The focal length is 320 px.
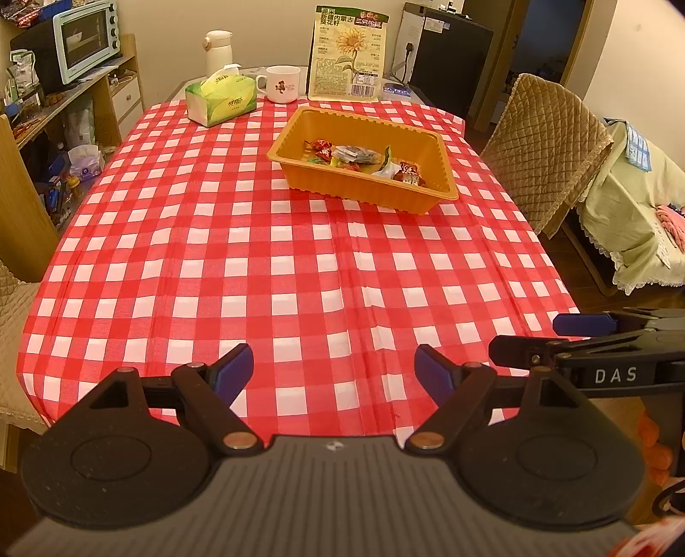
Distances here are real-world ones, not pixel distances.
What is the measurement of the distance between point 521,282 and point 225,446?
1.529 feet

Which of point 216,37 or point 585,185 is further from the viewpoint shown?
point 585,185

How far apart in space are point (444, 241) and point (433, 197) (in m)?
0.067

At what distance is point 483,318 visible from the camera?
0.369 meters

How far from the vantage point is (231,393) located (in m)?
0.112

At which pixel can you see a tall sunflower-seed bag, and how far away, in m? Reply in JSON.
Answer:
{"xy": [348, 56], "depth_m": 0.677}

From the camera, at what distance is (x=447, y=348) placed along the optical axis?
336 mm

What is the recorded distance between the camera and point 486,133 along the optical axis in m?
2.631

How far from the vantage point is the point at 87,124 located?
0.902 metres

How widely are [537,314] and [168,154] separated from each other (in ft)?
2.234

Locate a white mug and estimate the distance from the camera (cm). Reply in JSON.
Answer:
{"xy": [281, 84], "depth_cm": 64.9}

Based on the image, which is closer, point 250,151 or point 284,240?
point 284,240

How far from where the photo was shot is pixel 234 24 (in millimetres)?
1038

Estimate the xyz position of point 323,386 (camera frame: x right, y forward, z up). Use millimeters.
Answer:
(-10, 295, -111)

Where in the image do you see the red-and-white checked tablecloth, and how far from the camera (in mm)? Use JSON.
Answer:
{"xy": [256, 266], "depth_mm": 378}

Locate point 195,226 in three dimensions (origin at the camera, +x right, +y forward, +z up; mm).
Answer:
(-191, 408, 62)

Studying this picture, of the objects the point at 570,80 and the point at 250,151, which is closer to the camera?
the point at 250,151

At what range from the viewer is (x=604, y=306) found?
141.9 centimetres

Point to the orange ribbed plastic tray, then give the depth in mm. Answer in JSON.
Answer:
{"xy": [342, 188], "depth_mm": 455}

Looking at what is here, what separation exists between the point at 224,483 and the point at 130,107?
62.95 inches

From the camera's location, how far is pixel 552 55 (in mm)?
2696
